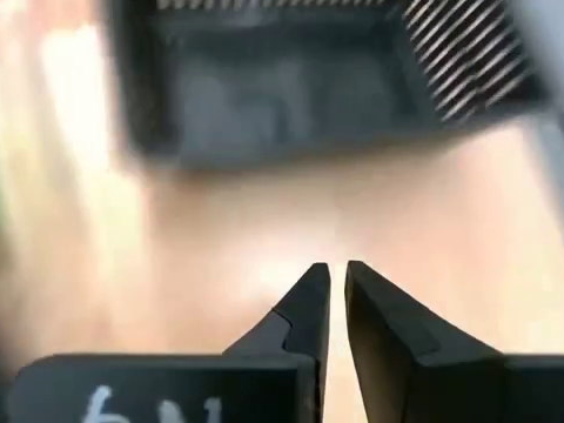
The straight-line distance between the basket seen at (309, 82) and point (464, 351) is 32.5 centimeters.
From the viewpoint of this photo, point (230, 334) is 28.2 centimeters away.
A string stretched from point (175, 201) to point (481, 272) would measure 26.9 centimeters.
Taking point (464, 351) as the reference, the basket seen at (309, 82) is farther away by 29.3 centimeters.
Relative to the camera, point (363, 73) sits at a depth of 36.5 centimeters.
